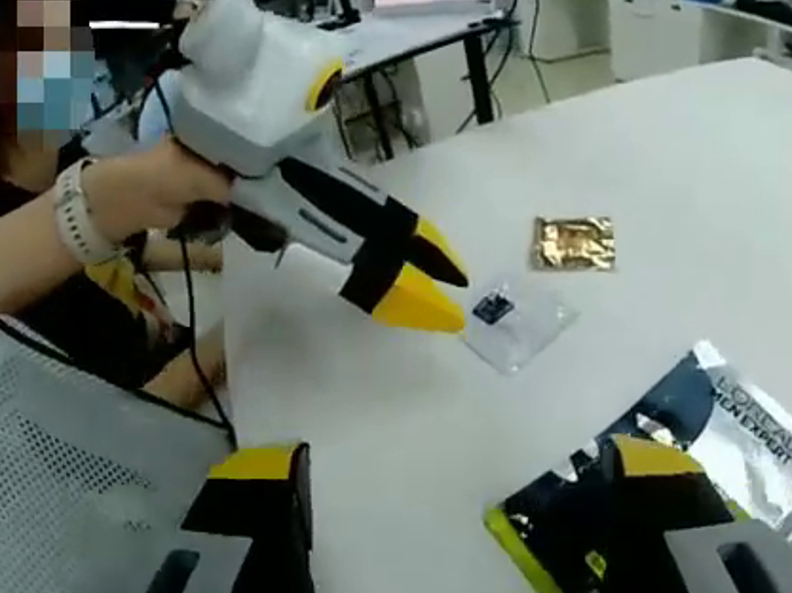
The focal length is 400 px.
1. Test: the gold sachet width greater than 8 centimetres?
No
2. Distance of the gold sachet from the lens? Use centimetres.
About 30.0 centimetres
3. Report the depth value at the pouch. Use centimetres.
About 15.2 centimetres
